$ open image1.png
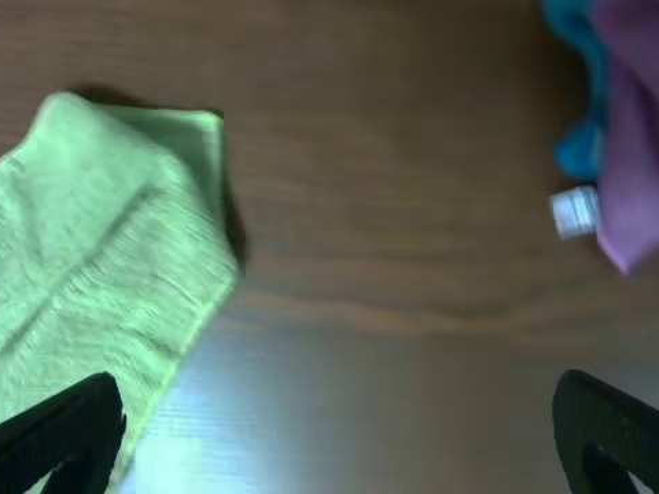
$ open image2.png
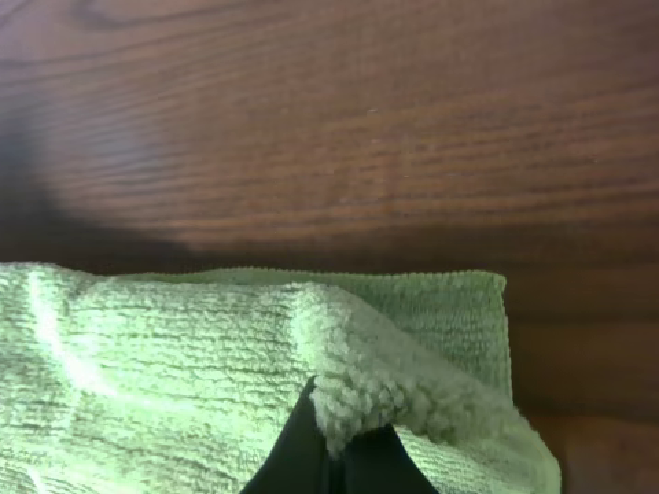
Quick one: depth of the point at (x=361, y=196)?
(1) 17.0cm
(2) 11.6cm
(1) 17.0cm
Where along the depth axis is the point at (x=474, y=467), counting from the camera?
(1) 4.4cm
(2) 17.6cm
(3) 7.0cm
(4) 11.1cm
(4) 11.1cm
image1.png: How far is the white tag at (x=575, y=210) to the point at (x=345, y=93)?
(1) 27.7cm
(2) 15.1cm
(2) 15.1cm
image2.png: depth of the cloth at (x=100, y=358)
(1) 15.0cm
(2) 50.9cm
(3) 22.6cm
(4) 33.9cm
(1) 15.0cm
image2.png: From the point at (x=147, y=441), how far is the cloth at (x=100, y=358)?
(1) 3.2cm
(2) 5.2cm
(1) 3.2cm
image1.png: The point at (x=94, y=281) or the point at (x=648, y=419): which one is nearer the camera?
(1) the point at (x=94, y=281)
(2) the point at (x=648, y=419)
(2) the point at (x=648, y=419)
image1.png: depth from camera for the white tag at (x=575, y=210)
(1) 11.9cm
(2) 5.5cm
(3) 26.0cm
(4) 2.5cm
(3) 26.0cm
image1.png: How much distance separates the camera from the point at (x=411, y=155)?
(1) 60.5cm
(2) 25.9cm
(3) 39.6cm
(2) 25.9cm
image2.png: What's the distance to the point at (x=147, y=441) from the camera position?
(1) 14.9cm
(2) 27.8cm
(1) 14.9cm
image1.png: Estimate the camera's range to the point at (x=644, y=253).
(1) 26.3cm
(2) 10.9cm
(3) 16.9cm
(1) 26.3cm
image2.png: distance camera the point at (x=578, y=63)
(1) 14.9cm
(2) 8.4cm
(1) 14.9cm
